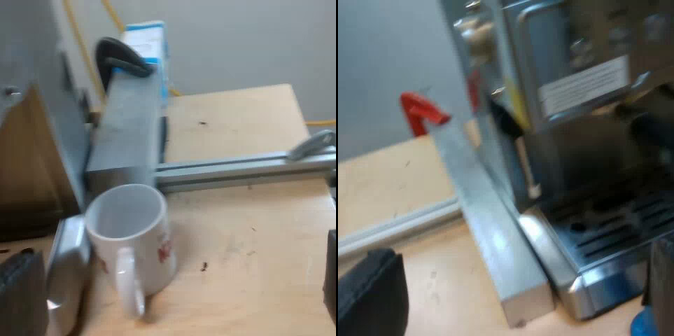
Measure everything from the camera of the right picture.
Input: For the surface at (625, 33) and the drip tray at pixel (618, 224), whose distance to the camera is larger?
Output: The drip tray at pixel (618, 224).
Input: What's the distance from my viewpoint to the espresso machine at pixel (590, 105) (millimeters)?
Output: Approx. 322mm.
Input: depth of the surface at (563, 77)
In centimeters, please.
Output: Approx. 30cm.
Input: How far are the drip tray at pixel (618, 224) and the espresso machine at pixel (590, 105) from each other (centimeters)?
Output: Approx. 18cm.
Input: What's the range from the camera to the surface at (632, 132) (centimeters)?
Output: Approx. 36cm.
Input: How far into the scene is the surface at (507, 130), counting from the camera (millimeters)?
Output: Approx. 428mm.
